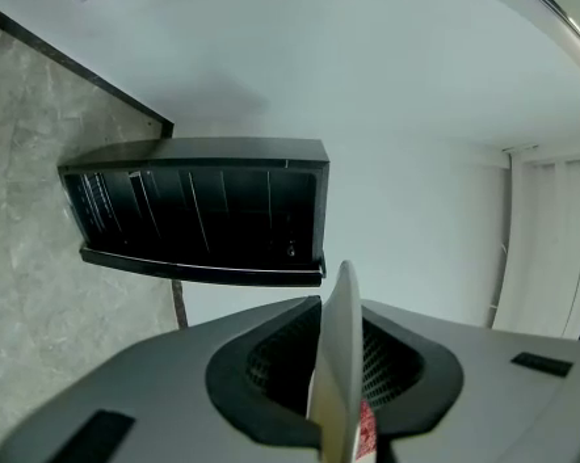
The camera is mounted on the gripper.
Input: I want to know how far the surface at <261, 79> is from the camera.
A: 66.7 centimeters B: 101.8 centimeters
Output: A
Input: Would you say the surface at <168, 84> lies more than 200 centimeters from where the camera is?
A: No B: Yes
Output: A
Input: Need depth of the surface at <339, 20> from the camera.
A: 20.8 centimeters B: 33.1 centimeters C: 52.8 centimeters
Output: B
